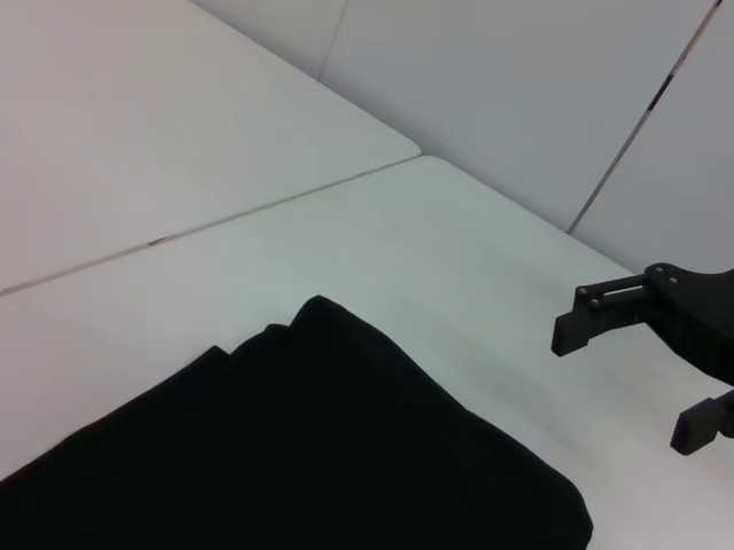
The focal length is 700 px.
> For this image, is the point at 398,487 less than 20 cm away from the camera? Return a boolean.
false
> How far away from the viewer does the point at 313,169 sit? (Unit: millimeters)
684 mm
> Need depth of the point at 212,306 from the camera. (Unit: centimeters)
44.6 cm
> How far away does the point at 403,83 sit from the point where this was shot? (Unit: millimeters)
867 mm
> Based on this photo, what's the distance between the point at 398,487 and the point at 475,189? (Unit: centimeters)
50.8 cm
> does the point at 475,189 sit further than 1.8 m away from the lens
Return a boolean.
false
